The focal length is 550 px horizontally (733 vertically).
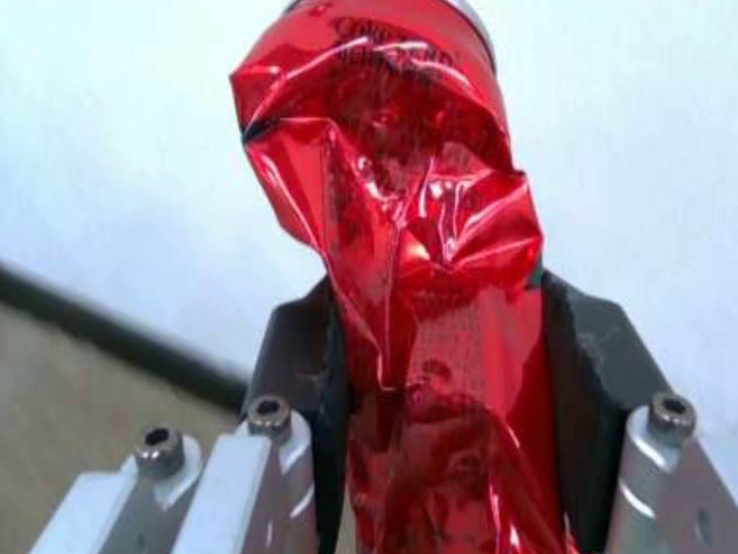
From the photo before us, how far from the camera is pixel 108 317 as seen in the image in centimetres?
63.3

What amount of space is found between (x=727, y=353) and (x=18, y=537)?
1.971 feet

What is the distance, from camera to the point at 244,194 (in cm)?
46.2

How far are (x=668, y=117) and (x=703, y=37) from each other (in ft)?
0.11

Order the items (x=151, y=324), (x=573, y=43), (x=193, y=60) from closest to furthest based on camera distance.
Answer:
(x=573, y=43) < (x=193, y=60) < (x=151, y=324)

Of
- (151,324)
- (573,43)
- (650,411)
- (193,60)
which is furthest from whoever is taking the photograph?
(151,324)

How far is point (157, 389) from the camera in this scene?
61.8cm

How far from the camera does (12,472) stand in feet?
1.82

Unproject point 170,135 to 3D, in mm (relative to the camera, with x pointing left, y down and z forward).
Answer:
(166, -88, 466)

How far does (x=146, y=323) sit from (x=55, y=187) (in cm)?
13.5

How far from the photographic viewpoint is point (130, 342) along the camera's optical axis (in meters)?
0.63

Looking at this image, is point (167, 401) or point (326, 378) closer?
point (326, 378)

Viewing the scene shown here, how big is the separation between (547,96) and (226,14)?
223mm

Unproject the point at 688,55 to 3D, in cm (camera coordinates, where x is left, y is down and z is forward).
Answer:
(-16.7, -8.7, 28.3)

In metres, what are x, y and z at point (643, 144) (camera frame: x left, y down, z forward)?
(-0.158, -0.057, 0.312)

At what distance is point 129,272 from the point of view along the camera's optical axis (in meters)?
0.58

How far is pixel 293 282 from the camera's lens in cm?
48.5

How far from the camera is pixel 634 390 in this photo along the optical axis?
0.287 feet

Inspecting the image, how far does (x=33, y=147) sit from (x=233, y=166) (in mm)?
241

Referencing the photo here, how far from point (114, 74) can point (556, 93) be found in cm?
35.1

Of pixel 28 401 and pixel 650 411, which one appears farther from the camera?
pixel 28 401

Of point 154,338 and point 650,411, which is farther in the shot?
point 154,338

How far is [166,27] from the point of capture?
16.43 inches
